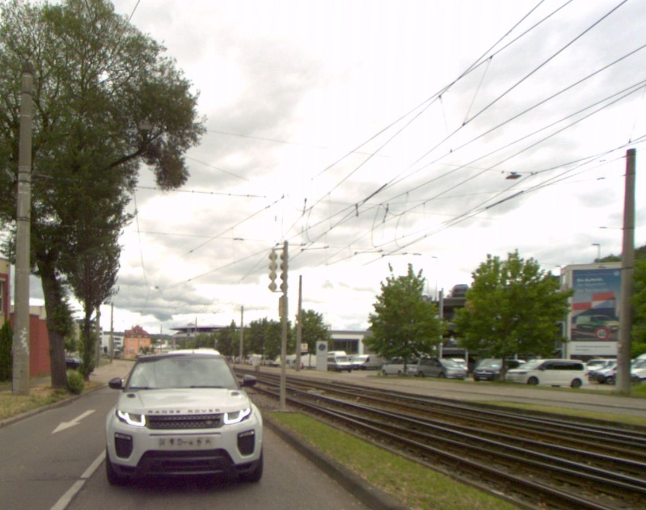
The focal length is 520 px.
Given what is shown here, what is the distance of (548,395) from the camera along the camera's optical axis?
28697mm

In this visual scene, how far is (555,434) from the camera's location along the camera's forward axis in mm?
13347

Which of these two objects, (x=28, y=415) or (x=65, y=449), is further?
(x=28, y=415)

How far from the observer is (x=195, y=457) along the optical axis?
204 inches

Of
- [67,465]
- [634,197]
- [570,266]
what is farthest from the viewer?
[570,266]

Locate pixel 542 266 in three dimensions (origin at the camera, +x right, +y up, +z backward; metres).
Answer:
(12.42, -1.09, -36.47)

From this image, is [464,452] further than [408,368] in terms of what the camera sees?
No

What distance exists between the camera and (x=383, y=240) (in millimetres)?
22610

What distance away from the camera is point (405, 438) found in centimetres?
1107

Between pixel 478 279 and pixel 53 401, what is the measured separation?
1135 inches

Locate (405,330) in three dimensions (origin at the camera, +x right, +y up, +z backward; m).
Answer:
(6.42, -6.46, -46.84)

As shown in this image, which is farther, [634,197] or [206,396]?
[634,197]

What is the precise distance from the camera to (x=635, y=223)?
95.2ft

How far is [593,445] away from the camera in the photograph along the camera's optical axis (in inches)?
447

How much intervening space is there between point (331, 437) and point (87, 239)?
13.4m

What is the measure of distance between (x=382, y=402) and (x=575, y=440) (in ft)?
25.1

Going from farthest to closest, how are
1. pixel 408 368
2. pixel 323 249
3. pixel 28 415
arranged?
pixel 408 368, pixel 323 249, pixel 28 415

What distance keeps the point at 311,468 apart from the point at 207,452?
99.9 inches

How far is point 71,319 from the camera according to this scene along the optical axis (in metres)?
18.7

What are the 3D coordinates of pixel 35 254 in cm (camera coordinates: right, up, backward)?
(-1046, 26, -1768)

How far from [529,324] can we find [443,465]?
28.4 m

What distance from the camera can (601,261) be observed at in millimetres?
61254

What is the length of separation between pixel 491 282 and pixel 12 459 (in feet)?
108
